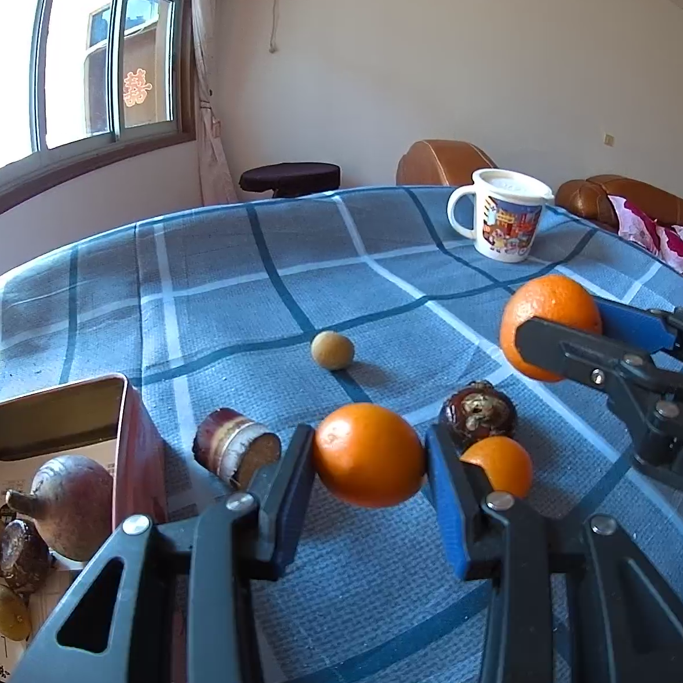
(1) Before I do anything, I need to know how wide the small tan round fruit located at (333, 352) is. Use inches. Leave out the unit.
Solution: 1.1
(2) From this vantage point, how far off is the small orange located at (369, 456)? Use inches. Leave out the unit.
Solution: 4.0
(3) Please compare the small tan round fruit located at (333, 352) and the metal tin located at (88, 412) and say which is nearer to the camera.
Solution: metal tin
